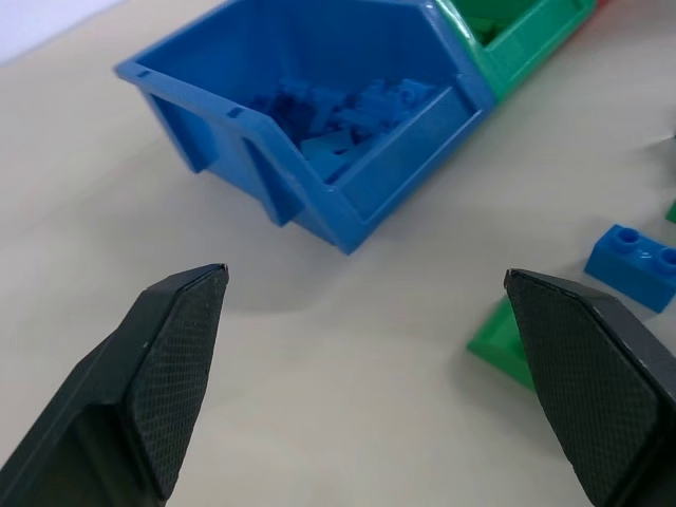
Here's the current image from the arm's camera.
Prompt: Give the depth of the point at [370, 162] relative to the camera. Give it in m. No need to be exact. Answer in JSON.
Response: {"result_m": 0.20}

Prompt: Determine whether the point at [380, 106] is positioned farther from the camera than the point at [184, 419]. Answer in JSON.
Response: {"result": true}

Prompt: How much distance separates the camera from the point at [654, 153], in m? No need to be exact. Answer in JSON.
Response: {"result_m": 0.21}

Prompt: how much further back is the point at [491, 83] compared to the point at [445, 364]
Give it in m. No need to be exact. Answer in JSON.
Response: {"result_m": 0.06}

